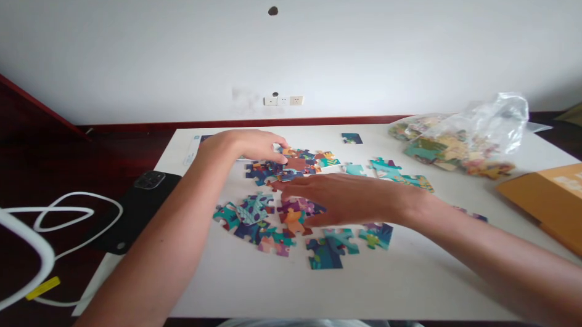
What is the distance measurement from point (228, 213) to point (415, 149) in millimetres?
426

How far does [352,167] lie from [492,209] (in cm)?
23.6

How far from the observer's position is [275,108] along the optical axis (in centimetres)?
131.7

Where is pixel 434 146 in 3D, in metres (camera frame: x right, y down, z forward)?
(0.289, -0.051, 0.430)

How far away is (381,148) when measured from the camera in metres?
0.474

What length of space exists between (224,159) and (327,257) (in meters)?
0.242

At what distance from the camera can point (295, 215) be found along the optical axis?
34.6 cm

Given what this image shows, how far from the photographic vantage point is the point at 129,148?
134.6 cm

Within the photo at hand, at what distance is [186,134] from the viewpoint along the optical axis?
47.1cm

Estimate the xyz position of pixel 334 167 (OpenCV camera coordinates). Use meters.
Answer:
(0.089, 0.009, 0.427)

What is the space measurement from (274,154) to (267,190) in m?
0.116

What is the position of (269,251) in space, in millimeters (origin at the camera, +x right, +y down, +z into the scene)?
(-35, 173, 312)

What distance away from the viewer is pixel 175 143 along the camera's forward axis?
1.482 feet

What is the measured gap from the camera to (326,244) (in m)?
0.326

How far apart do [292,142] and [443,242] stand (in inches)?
12.83

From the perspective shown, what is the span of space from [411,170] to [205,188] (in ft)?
1.329

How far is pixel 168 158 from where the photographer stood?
42.2cm

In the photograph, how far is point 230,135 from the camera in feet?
0.769
